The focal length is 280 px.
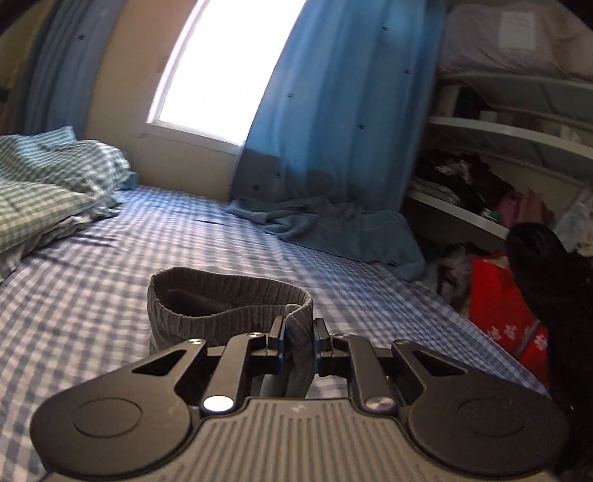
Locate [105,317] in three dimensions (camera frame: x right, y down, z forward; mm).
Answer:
(-300, 92, 338)

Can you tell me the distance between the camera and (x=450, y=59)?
1085 millimetres

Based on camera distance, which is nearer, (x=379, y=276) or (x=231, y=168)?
(x=379, y=276)

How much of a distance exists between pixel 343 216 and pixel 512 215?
857mm

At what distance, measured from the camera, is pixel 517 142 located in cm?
93.7

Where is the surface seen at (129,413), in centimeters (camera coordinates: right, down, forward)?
(-4.1, 3.8, 4.9)

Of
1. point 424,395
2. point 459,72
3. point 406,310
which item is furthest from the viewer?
point 459,72

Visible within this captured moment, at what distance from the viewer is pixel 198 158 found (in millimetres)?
1152

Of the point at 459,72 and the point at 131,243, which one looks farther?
the point at 459,72

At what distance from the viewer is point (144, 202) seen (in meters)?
0.88

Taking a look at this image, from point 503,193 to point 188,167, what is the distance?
1.50 meters

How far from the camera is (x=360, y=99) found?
1.25 m

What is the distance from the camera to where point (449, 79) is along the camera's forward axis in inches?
49.39

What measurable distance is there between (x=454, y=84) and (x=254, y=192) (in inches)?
55.81

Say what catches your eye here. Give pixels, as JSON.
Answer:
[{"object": "elastic waistband", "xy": [222, 300]}, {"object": "green checked duvet", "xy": [45, 185]}]

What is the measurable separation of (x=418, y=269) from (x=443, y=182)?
54.4cm

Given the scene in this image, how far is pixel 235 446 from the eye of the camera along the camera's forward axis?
46 millimetres

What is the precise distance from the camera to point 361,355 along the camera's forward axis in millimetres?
87
